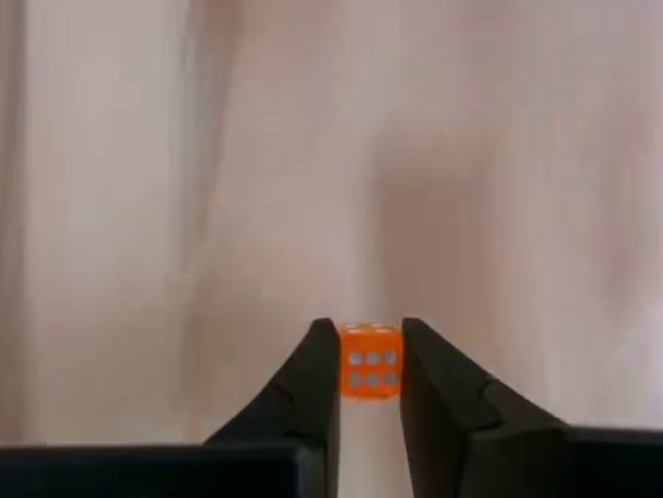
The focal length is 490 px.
How far is the spot at (259, 130) from where the picture was taken? Answer: Around 5.3 inches.
Say how far the spot at (133, 172) is from the spot at (259, 130). Answer: Around 1.4 inches.
Determine whether the spot at (112, 217) is positioned at a distance of less than 7.8 inches from the camera. Answer: Yes.
Please give distance of the spot at (242, 338) from the spot at (615, 260). Answer: Around 4.5 inches.
